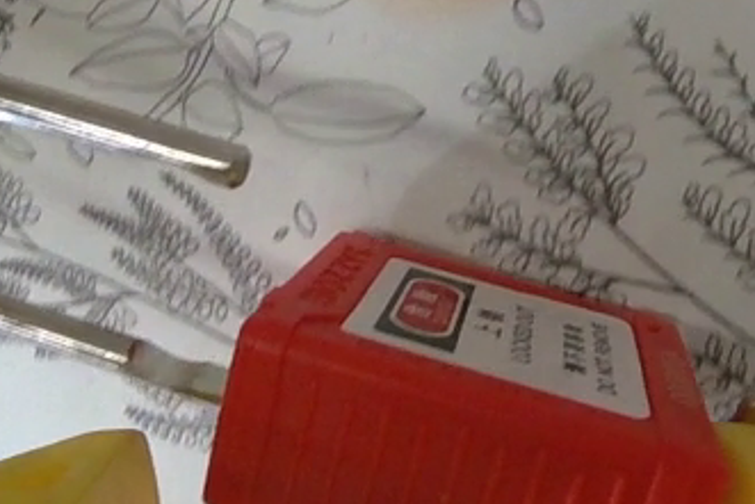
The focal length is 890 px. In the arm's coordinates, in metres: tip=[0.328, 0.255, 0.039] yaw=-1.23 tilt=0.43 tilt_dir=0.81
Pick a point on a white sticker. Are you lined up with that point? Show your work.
White sticker: pixel (557, 347)
Going straight down, the gripper lands at: (421, 468)
Gap right in the image ~ 0.014 m
Gap up in the image ~ 0.013 m
Image right, in the arm's axes = (cos(yaw), sin(yaw)) = (cos(-1.23), sin(-1.23)) = (0.334, -0.942)
Image up, in the arm's axes = (-sin(yaw), cos(yaw)) = (0.942, 0.334)
Move = gap right * image right + gap up * image up = 0.014 * (0.334, -0.942) + 0.013 * (0.942, 0.334) = (0.017, -0.009) m
Goal = tip + move = (0.328, 0.255) + (0.017, -0.009) = (0.345, 0.246) m
Length of the move = sqrt(0.017**2 + (-0.009)**2) = 0.019 m
Lined up (within 0.02 m)? 0.019 < 0.02, so yes
